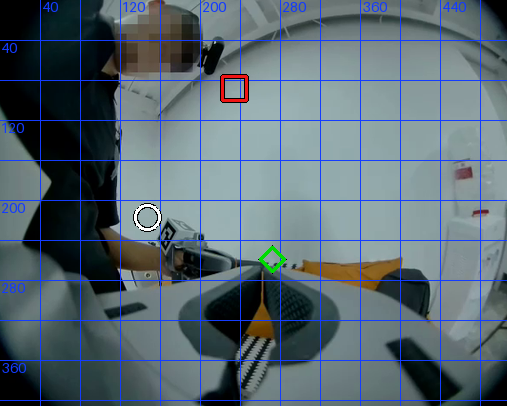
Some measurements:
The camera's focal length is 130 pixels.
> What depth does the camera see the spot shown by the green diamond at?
About 89.1 centimetres
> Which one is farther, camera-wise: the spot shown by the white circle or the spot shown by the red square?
The spot shown by the white circle
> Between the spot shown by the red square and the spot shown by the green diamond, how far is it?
About 153.2 centimetres
